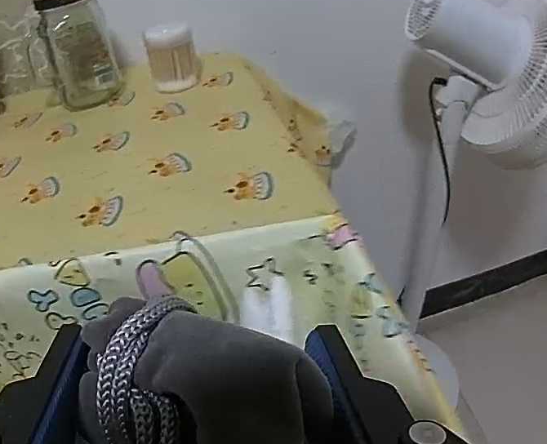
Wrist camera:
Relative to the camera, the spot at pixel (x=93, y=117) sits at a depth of 0.519 meters.
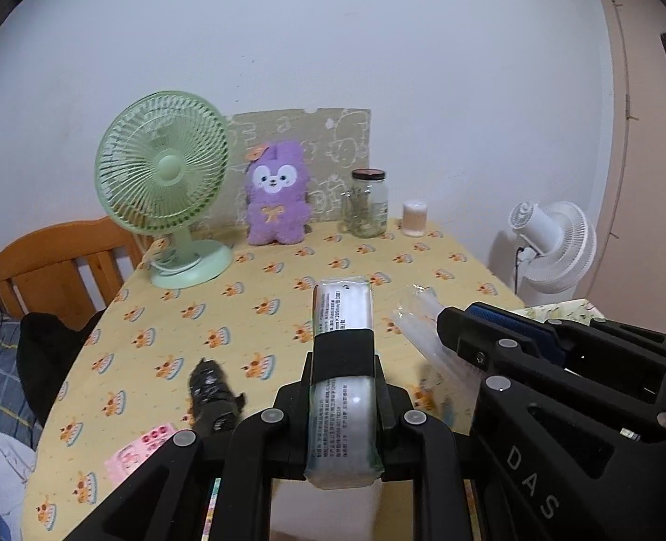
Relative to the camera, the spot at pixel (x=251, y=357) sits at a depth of 0.316 meters.
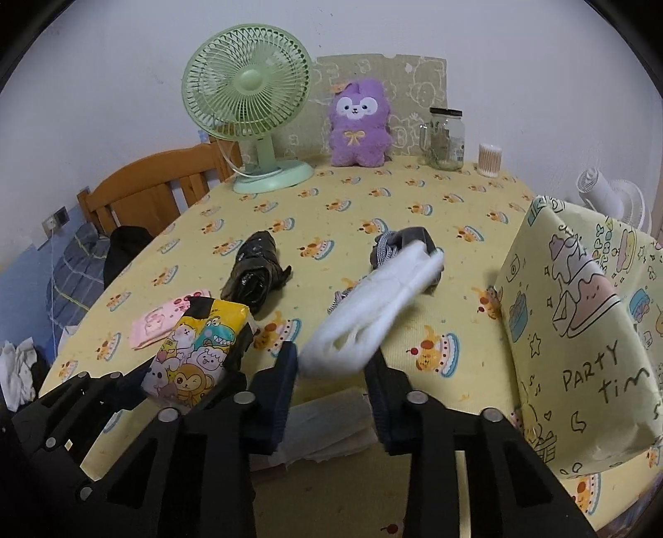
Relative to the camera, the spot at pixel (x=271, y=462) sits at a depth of 0.108 meters.
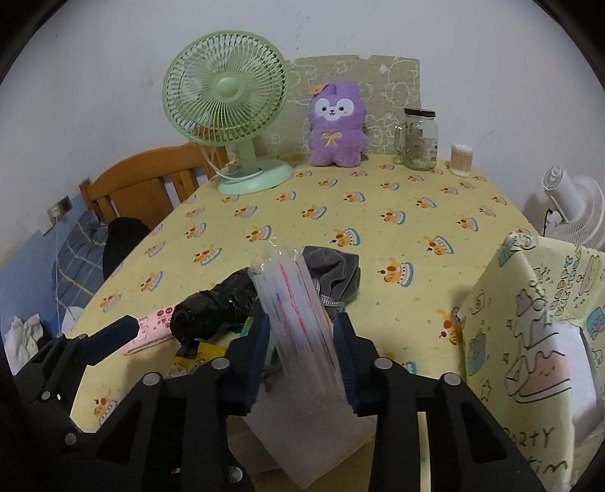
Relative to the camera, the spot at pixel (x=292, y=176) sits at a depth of 0.478 meters.
